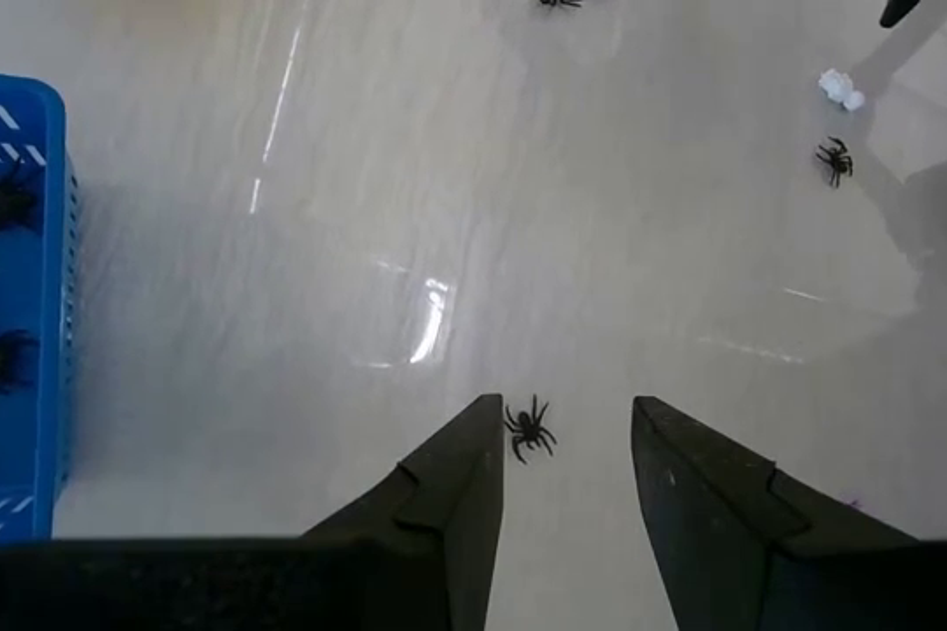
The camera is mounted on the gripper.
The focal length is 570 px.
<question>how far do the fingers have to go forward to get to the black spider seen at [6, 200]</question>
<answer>12.3 centimeters along the approach axis.</answer>
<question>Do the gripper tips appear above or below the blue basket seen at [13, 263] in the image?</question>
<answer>In the image, the gripper tips are below the blue basket seen at [13, 263].</answer>
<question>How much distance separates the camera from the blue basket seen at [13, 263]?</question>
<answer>About 21.8 centimeters from the camera.</answer>
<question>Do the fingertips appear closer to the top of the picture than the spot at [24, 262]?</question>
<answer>No.</answer>
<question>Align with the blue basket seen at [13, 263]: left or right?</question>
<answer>Left, I think.</answer>
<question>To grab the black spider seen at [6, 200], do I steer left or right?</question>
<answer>left</answer>
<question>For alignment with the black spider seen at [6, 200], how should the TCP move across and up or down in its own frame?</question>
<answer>Shift 20.9 centimeters left and 2.5 centimeters up.</answer>
